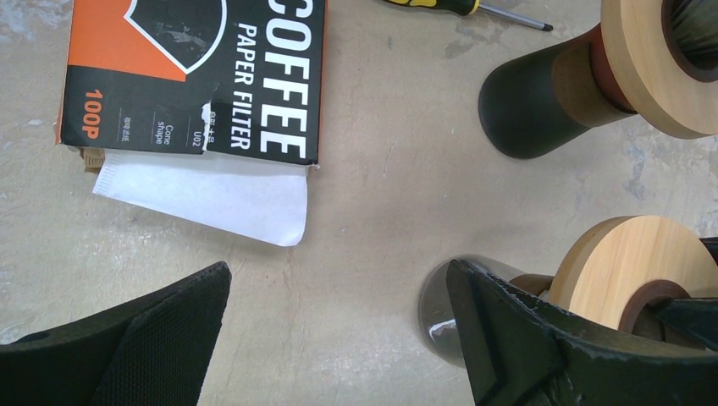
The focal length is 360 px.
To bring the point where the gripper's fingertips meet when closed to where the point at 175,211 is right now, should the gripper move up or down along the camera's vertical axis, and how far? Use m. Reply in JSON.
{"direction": "up", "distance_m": 0.021}

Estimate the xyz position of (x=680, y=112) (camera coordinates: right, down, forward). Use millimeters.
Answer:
(169, -50, 193)

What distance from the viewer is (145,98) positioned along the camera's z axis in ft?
0.626

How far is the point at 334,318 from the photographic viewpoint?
26.8 cm

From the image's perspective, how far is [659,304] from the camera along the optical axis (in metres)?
0.158

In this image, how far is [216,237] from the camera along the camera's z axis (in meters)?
0.246

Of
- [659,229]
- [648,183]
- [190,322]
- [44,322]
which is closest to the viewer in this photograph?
[190,322]

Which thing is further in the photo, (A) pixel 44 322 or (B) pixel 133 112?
(A) pixel 44 322

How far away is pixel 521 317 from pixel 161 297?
9.4cm

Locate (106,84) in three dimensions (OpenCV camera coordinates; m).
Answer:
(-0.134, -0.063, 0.186)

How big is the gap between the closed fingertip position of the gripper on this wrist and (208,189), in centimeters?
10.7

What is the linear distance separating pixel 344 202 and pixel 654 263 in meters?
0.189

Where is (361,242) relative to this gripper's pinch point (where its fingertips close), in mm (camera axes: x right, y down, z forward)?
(6, 3, 131)

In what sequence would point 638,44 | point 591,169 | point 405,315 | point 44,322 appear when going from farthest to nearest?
1. point 591,169
2. point 405,315
3. point 44,322
4. point 638,44

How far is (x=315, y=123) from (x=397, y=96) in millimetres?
105

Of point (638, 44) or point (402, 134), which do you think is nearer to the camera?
point (638, 44)

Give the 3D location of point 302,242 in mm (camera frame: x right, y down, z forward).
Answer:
(-45, 26, 265)

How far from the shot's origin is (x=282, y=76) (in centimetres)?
21.9

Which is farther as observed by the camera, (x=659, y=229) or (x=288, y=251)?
(x=288, y=251)

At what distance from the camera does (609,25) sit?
0.625 ft

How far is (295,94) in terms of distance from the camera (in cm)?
22.0

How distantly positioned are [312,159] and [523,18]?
0.271 meters

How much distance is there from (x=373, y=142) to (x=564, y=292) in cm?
18.1

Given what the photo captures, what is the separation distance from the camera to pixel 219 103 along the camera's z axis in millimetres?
204

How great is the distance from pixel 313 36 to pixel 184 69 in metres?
0.079

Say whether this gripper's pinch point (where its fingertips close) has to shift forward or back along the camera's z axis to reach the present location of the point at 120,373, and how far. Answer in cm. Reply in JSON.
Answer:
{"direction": "back", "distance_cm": 7.2}

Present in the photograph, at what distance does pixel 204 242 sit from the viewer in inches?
9.59
